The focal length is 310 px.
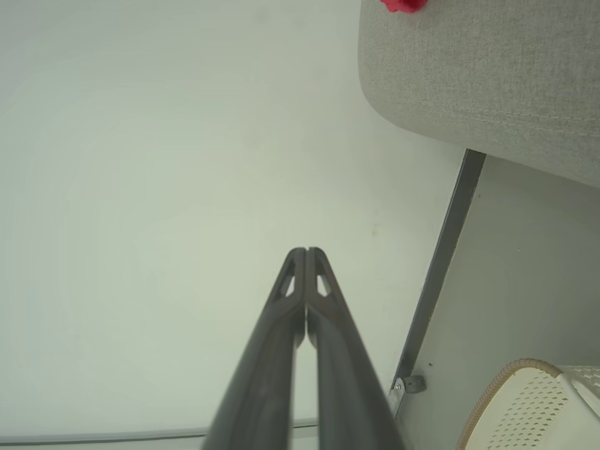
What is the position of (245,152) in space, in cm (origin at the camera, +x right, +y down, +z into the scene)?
(-9.5, -12.9, 56.7)

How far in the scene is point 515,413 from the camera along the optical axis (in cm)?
41.5

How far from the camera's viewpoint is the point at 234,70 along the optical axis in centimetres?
51.1

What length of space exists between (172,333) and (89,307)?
0.575ft

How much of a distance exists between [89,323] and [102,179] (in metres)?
0.329

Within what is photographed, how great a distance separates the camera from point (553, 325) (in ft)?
1.479

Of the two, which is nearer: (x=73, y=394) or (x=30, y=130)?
(x=30, y=130)

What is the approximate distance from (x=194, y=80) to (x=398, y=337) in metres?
0.759

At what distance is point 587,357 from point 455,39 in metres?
0.485

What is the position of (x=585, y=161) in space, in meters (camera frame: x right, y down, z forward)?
(0.162, -0.037, 0.160)

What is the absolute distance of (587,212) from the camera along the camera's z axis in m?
0.413

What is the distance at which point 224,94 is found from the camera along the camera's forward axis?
52.4 cm

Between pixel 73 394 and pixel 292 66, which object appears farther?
pixel 73 394

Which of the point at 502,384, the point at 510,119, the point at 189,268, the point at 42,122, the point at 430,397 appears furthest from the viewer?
the point at 430,397

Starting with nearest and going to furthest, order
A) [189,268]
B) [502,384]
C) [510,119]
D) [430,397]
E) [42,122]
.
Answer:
[510,119] → [502,384] → [42,122] → [189,268] → [430,397]

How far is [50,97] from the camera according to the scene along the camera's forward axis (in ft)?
1.606

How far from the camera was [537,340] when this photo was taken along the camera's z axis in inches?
18.75

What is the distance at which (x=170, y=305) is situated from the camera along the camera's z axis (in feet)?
2.219

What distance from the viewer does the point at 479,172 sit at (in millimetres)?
637

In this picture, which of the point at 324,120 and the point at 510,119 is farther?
the point at 324,120

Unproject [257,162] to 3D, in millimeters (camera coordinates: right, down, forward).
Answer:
(-77, -113, 576)

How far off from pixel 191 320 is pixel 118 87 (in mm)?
478

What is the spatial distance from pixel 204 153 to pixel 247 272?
0.258 m
